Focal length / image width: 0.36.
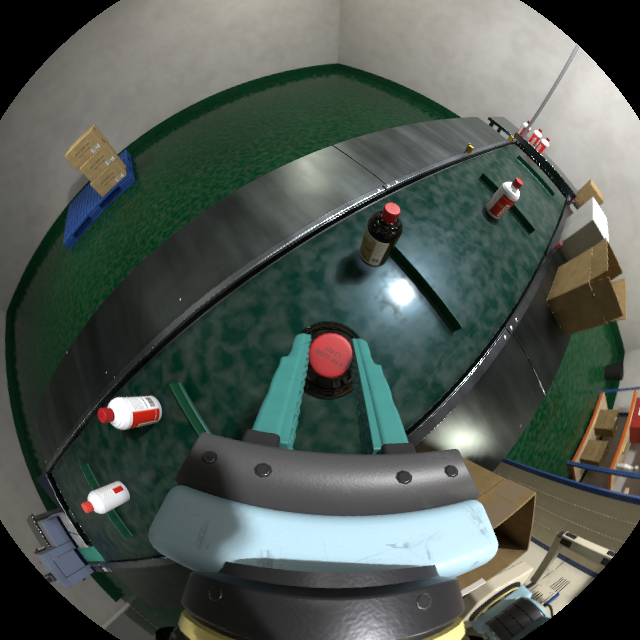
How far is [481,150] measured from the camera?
664mm

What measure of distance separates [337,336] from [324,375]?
0.089 feet

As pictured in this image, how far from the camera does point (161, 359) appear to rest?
1.545ft

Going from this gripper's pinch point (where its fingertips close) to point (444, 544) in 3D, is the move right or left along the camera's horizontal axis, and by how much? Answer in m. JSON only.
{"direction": "right", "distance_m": 0.019}

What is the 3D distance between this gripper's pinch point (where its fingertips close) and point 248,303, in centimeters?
38.2

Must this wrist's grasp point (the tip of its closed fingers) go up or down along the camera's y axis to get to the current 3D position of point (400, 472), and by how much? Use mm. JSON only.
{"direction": "down", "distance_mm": 21}

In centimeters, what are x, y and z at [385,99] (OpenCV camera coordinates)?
(89.5, -301.3, 196.9)

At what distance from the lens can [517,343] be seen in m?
0.469

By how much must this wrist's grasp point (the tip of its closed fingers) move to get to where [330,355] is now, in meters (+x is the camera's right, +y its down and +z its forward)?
(-0.001, 0.003, -0.020)

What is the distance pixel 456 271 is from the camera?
52.4cm

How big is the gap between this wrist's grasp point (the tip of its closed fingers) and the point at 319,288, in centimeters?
35.6

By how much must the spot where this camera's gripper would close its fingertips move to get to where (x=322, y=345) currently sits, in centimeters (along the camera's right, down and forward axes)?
(-0.6, -0.3, -1.9)

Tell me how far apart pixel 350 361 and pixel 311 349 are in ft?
0.087

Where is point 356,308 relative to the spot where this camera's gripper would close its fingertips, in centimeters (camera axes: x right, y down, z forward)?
(7.3, -4.5, 33.3)

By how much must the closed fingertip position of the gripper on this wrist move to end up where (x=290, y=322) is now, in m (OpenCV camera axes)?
(-0.072, -0.014, 0.326)

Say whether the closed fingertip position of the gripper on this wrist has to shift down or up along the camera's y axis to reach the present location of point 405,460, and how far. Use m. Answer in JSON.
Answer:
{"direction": "down", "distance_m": 0.020}

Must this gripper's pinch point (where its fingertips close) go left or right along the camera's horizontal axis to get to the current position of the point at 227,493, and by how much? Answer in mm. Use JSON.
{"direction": "left", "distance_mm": 29}

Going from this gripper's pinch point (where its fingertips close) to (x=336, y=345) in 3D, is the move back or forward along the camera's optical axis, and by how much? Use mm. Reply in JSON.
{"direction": "back", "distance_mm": 19}

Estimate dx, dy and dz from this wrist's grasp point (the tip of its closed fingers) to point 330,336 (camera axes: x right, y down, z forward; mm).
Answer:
(-1, -9, -17)

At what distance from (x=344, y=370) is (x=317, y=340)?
2.6cm
